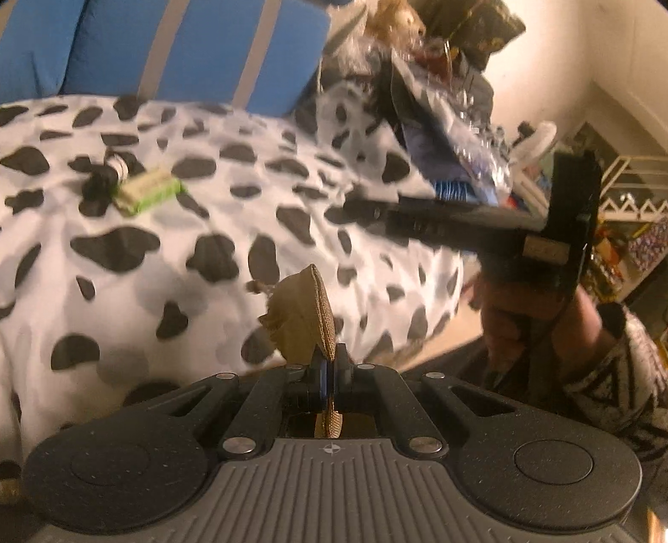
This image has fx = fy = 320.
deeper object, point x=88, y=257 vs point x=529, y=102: point x=529, y=102
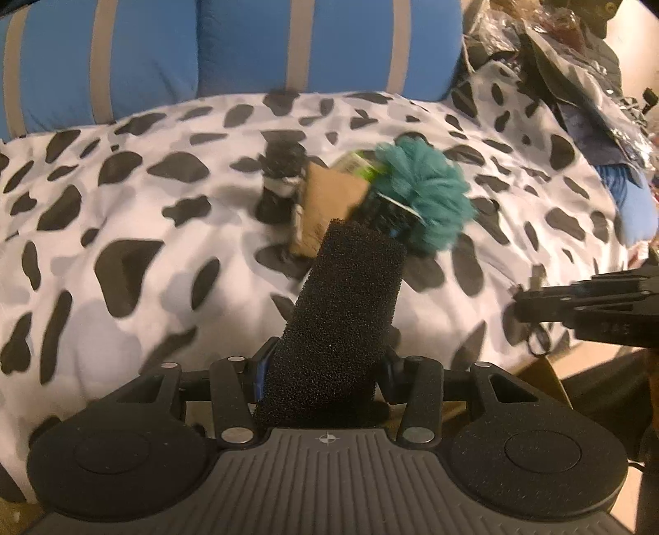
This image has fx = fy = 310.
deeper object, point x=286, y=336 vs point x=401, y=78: point x=401, y=78
